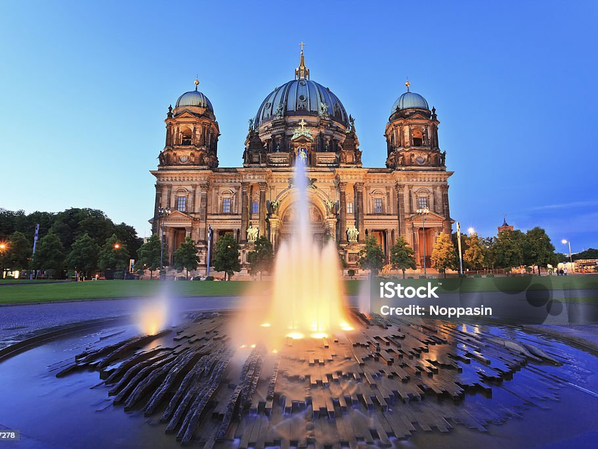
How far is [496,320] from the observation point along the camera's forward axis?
36.7ft

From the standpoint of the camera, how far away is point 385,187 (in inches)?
2280

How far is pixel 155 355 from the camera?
6.70 m

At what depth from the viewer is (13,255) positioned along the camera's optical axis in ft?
171

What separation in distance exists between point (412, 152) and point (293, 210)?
22706 millimetres

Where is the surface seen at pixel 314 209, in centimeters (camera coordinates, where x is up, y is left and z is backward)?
(265, -277, -5880)

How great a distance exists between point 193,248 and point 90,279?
75.5 ft

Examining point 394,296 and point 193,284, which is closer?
point 394,296

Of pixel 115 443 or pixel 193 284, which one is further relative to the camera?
pixel 193 284

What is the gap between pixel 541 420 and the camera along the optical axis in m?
4.12

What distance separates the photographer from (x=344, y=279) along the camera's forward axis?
1746 inches

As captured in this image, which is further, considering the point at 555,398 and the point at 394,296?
the point at 394,296

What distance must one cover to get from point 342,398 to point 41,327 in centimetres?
1014

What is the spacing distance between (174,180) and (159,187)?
2.70 metres

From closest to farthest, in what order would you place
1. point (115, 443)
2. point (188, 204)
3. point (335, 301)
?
point (115, 443)
point (335, 301)
point (188, 204)

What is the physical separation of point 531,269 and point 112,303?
227ft

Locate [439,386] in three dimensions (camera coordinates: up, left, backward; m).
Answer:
(-2.39, -2.07, -4.95)

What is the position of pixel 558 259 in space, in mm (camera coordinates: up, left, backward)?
(-5976, -44755, -57592)

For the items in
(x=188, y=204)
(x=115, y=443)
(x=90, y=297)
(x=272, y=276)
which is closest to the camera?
(x=115, y=443)

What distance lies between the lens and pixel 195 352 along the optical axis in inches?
261

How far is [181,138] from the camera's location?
59.7m

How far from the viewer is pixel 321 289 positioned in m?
12.6

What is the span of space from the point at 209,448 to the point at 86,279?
63335mm
